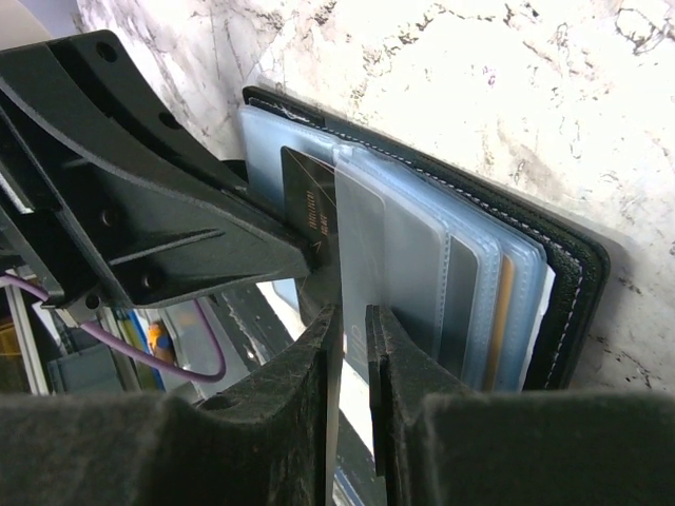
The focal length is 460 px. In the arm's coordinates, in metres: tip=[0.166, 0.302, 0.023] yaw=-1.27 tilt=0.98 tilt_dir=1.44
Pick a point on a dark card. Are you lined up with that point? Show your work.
Dark card: pixel (308, 174)
Going straight down, the gripper lands at: (396, 294)
Gap right in the picture ≈ -0.033 m
Gap up in the picture ≈ 0.036 m
Picture right, in the arm's axes = (cos(yaw), sin(yaw)) = (cos(-1.27), sin(-1.27)) = (0.296, -0.955)
Picture up, in the arm's axes = (-sin(yaw), cos(yaw)) = (0.955, 0.296)
Move = gap right × picture right + gap up × picture up = -0.033 × (0.296, -0.955) + 0.036 × (0.955, 0.296) = (0.025, 0.042) m
Target = tip + move = (0.166, 0.302) + (0.025, 0.042) = (0.191, 0.344) m
Length of the move = √(0.025² + 0.042²) = 0.049 m
Lined up (within 0.02 m)? 0.049 ≥ 0.02, so no
